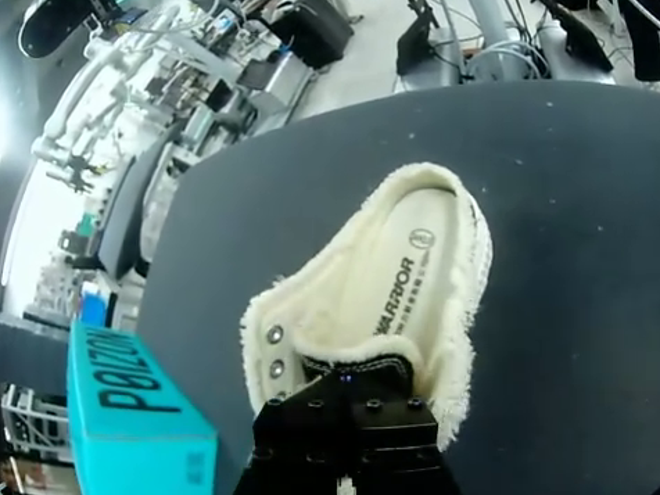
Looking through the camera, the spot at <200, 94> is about 298.1 centimetres away.
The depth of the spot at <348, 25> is 185.7 centimetres.
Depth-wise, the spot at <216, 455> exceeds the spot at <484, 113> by 5.2 centimetres.
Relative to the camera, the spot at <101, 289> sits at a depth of 114.1 centimetres.
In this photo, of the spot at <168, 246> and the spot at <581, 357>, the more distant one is the spot at <168, 246>.
